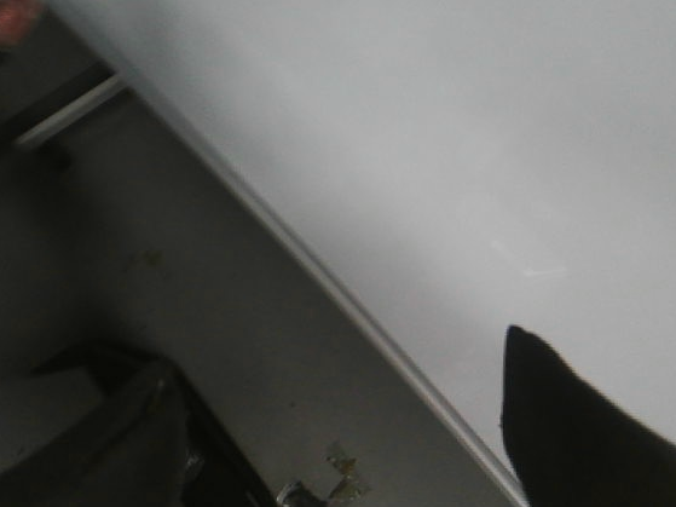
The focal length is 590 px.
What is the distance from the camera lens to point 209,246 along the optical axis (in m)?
1.173

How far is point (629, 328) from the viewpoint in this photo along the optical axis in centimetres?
30.8

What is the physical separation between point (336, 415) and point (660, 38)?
89.9cm

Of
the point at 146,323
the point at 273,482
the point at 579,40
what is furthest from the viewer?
the point at 146,323

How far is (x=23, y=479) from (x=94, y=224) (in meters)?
1.218

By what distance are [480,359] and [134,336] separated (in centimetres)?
87.7

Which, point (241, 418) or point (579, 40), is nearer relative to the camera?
point (579, 40)

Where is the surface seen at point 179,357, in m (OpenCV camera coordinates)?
(-0.290, 0.190, 1.098)

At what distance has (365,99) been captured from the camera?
14.66 inches

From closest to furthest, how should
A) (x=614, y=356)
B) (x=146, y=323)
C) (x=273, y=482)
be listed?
(x=614, y=356)
(x=273, y=482)
(x=146, y=323)

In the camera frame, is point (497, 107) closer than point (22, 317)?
Yes

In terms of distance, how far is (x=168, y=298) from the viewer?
1.143 meters

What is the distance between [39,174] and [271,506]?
803mm

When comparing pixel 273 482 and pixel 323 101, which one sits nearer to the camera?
pixel 323 101

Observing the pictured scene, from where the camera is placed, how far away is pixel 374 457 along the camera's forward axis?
1051 millimetres

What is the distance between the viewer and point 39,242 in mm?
1182

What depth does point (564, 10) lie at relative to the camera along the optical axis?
283 mm

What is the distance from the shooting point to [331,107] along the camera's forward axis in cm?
39.1

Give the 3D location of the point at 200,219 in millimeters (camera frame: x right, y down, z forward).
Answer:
(-277, -68, 1195)

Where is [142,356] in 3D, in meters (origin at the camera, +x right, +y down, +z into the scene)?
(-0.360, 0.188, 1.104)

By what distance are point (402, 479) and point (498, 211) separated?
0.821 metres

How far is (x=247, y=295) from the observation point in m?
1.132

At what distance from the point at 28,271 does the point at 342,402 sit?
656 mm
